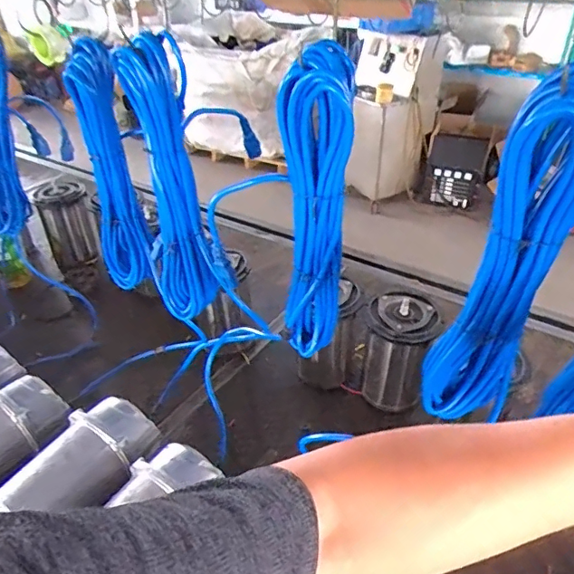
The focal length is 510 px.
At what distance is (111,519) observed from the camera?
0.846 feet

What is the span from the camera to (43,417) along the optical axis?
87.5cm

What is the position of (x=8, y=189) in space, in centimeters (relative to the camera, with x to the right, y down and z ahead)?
(-57.2, -20.0, 104.6)

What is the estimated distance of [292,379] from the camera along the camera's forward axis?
42.26 inches

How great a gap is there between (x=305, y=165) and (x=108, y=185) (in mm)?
358

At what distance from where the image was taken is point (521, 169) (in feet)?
1.270

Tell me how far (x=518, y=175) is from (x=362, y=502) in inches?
10.50

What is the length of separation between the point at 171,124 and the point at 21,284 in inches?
39.09

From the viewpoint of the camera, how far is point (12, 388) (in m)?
0.891

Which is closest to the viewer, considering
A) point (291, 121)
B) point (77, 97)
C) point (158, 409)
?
point (291, 121)

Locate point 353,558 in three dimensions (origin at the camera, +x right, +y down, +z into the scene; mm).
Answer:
(43, 174, 327)

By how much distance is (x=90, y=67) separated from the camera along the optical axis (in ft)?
2.131

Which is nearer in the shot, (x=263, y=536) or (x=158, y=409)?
(x=263, y=536)

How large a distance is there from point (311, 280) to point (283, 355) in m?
0.517

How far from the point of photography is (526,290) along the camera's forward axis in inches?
17.63

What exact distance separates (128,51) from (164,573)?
499 mm

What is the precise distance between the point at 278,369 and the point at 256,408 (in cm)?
9.6

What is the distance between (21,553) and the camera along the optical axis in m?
0.214

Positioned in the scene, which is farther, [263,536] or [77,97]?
[77,97]

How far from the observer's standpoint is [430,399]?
21.74 inches

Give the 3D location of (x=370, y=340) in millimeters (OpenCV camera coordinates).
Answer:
(156, 100, 946)

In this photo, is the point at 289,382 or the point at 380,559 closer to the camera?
the point at 380,559

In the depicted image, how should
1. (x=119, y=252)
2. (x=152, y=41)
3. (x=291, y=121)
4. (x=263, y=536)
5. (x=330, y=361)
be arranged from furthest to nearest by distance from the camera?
(x=330, y=361) > (x=119, y=252) > (x=152, y=41) > (x=291, y=121) > (x=263, y=536)
